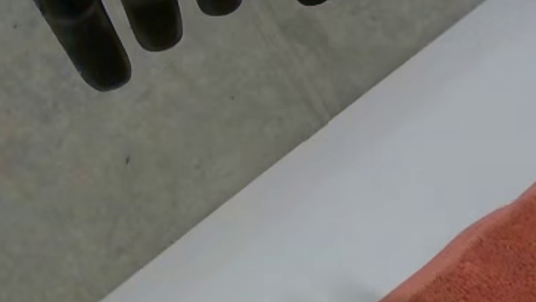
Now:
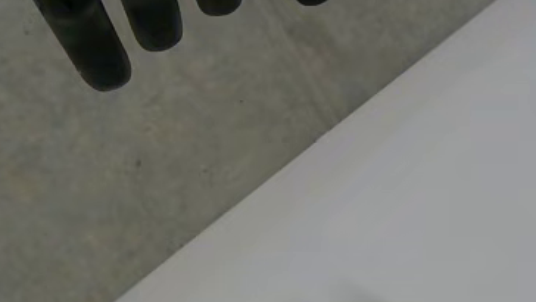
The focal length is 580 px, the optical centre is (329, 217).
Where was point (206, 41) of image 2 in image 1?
[199, 38]
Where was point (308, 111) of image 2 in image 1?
[300, 108]
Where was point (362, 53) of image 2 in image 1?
[355, 50]
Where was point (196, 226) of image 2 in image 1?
[186, 223]
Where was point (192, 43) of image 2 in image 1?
[183, 38]
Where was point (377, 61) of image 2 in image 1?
[370, 58]
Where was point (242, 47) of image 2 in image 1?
[233, 43]
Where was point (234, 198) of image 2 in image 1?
[225, 195]
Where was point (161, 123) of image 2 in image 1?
[151, 118]
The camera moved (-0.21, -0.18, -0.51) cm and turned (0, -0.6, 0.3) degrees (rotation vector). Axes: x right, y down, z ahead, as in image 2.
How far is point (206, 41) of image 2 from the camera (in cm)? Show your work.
In image 1: (199, 38)
Lens distortion: small
With the camera's turn undone = (199, 38) rotated by (0, 0.6, -0.3) degrees = (204, 39)
Disparity in x = 204 - 206 = -2 px, too small to triangulate
Estimated depth ~ 61.8 cm
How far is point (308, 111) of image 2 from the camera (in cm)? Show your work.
In image 1: (300, 108)
Lens distortion: small
With the camera's turn undone = (300, 108) rotated by (0, 0.6, -0.3) degrees = (306, 108)
Disparity in y = 108 - 111 = -3 px, too small to triangulate
Estimated depth ~ 67.4 cm
